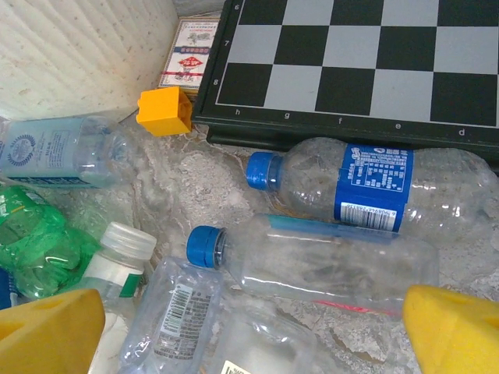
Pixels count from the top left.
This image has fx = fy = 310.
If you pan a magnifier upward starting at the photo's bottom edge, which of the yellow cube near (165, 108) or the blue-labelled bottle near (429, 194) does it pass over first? the blue-labelled bottle
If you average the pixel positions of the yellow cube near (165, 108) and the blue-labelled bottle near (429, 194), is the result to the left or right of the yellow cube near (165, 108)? right
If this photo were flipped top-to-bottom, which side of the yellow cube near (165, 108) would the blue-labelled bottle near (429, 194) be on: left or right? right
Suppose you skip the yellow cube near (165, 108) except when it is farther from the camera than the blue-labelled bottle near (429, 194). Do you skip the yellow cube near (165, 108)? no
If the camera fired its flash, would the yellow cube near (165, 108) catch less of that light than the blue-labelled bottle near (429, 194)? yes
